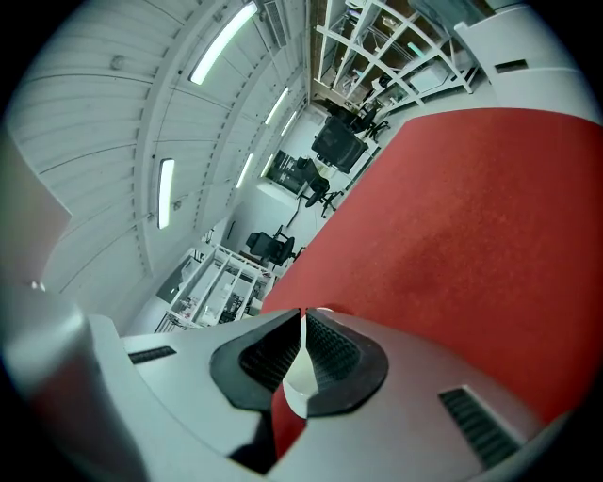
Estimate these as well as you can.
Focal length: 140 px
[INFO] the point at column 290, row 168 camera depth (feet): 14.4
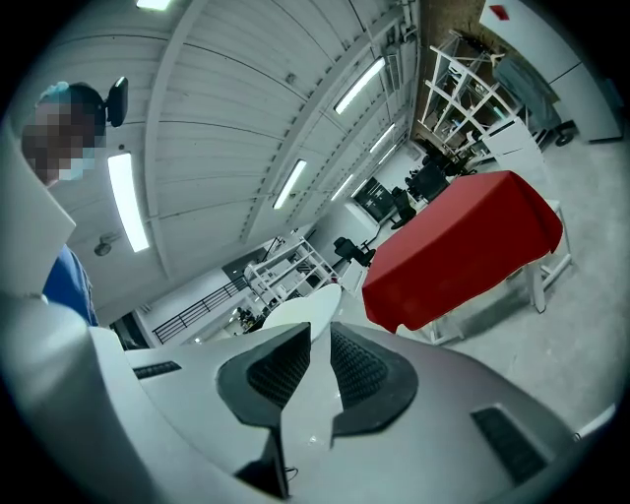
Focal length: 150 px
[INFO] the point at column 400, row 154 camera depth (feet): 14.5
